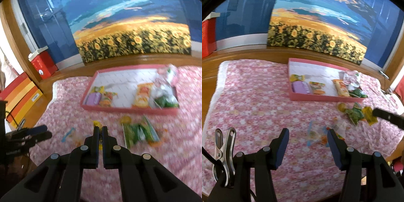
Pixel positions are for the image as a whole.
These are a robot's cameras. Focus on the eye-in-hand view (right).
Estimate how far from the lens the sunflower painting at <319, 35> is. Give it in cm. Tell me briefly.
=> In camera coordinates, the sunflower painting at <319, 35> has a depth of 32.8 cm.
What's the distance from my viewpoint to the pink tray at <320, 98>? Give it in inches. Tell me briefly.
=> The pink tray at <320, 98> appears at a camera distance of 10.2 in.
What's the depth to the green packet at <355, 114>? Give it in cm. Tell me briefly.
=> The green packet at <355, 114> has a depth from the camera of 23.4 cm.
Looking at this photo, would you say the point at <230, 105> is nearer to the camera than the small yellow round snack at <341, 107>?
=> yes
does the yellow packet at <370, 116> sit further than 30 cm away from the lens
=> no
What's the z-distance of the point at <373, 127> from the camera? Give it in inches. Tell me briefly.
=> The distance between the lens and the point at <373, 127> is 9.7 in.
